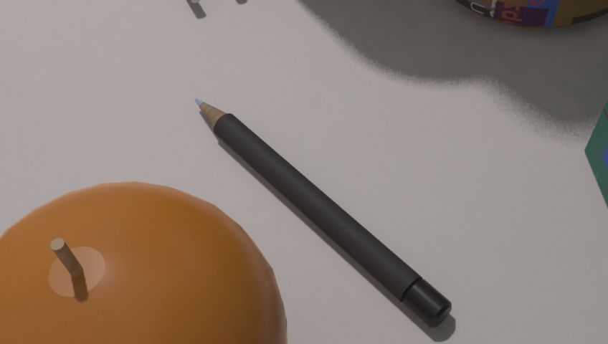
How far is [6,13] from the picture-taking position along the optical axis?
0.286 metres

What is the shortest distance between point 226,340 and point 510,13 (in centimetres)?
18.2

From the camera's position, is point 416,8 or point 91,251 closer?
point 91,251

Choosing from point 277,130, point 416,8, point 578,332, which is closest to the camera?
point 578,332

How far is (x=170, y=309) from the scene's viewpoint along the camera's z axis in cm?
12.3

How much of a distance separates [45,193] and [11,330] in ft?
0.368

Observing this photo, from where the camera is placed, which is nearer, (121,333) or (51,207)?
(121,333)

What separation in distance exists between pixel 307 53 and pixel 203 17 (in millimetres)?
51

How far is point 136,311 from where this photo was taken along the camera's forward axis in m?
0.121

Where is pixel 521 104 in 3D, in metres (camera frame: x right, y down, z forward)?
(0.079, -0.025, 0.236)

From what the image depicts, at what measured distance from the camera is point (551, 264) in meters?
0.196

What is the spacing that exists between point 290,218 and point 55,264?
9.7 cm

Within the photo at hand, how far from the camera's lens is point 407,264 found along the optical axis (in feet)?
0.627

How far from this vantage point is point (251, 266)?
14.1 cm

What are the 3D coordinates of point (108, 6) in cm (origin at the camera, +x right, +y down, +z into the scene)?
(-8.6, -7.3, 28.5)

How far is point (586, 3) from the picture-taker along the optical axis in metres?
0.244

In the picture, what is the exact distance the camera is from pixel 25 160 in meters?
0.234

